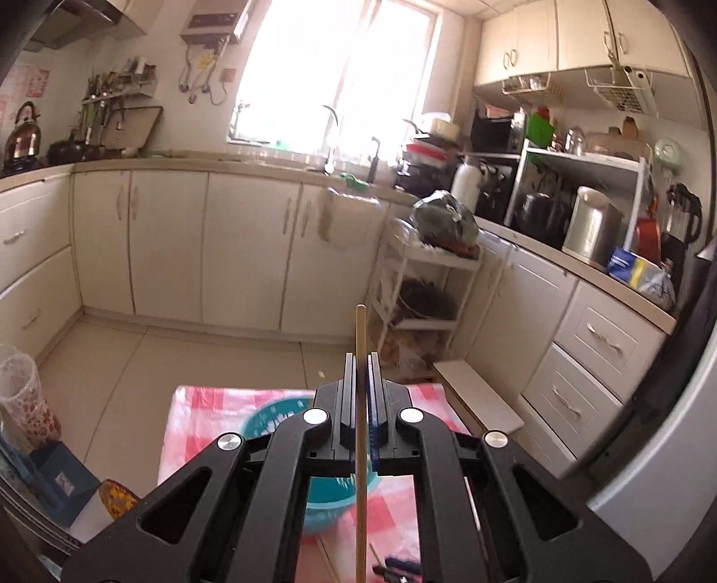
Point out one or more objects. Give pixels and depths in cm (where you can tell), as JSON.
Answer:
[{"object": "tiled floor", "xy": [179, 354], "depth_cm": 99.8}, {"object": "bright window", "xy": [331, 67]}, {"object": "held chopstick", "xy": [360, 403]}, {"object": "crowded counter", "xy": [582, 265], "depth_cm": 62.1}, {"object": "white shelf trolley", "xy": [426, 287], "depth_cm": 119.1}]

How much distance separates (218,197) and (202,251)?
23.2 centimetres

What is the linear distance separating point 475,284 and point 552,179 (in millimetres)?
808

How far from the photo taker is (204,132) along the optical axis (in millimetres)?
1180

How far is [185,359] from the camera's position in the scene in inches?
38.79

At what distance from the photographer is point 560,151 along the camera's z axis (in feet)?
2.888

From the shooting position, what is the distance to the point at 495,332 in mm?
977

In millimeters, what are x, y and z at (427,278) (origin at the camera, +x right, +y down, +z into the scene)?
(325, -60, 1239)

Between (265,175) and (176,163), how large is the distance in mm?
372

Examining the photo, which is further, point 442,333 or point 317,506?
point 442,333

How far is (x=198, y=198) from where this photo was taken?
0.898 meters

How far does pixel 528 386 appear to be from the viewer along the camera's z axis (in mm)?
781

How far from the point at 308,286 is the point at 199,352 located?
0.575 meters

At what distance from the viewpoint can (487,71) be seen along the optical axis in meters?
1.177

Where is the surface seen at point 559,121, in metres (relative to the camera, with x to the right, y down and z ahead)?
(1.150, -0.964, 1.020)

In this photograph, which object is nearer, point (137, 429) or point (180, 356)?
point (137, 429)

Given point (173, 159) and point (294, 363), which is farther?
point (294, 363)

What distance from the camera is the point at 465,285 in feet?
3.746
